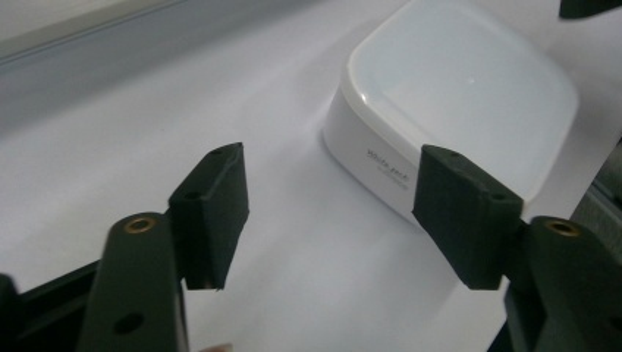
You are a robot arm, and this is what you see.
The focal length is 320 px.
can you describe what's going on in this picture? a dark two-fingered gripper is reaching over a plain white surface. near its right finger sits a white box with rounded corners, a smooth pale top and some small dark lettering on its side. the surface ends on the right, where something darker shows beyond it.
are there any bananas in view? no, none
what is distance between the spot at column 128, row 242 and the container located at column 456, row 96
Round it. 16 centimeters
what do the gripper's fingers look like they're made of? black plastic or rubber
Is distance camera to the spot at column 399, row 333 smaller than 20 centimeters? Yes
